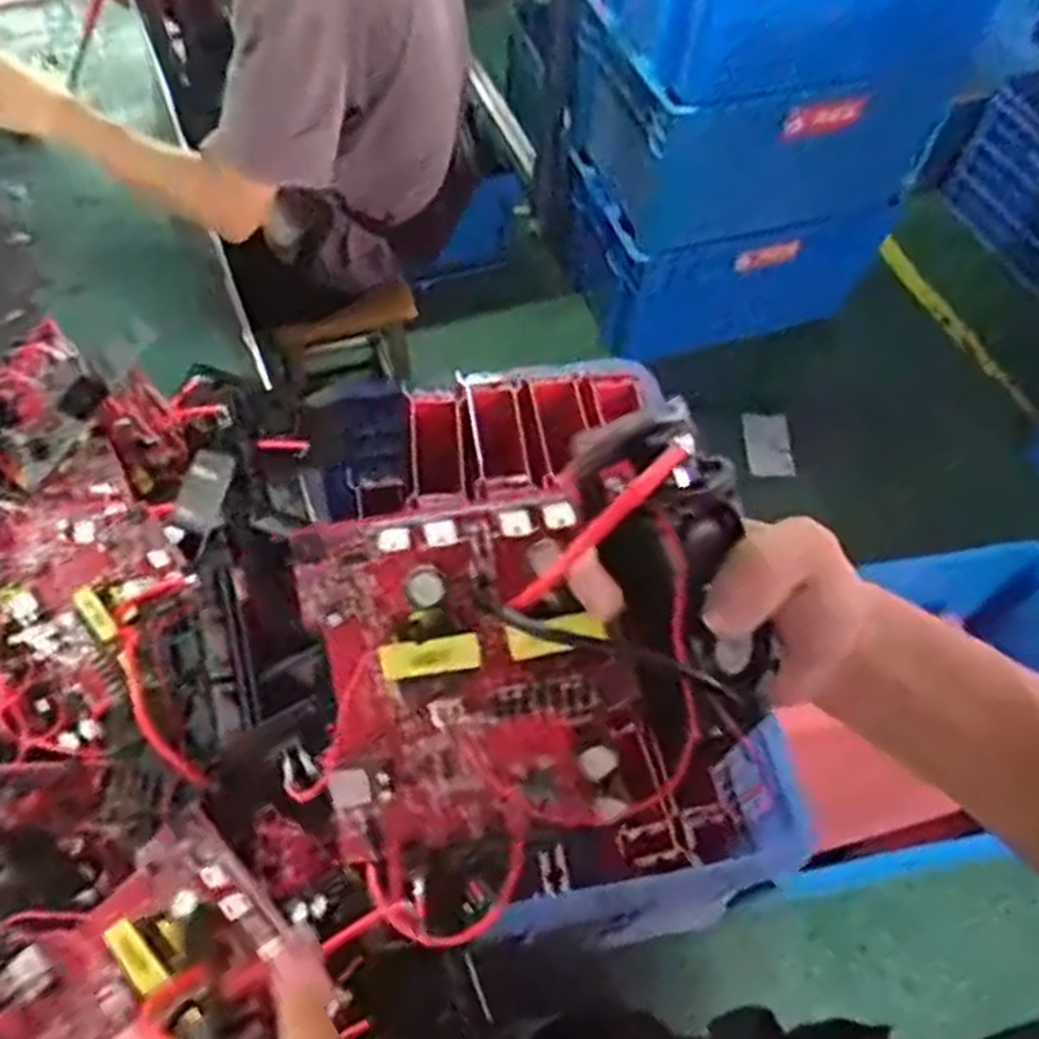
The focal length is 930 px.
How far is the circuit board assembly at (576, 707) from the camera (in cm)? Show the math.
Endpoints: (431, 395), (431, 941)
Physical size ≈ 20.5 cm
Apparent size = 941 - 395 = 546 px
Distance = focal length · physical size / apparent size = 930 · 20.5 / 546 = 34.9 cm
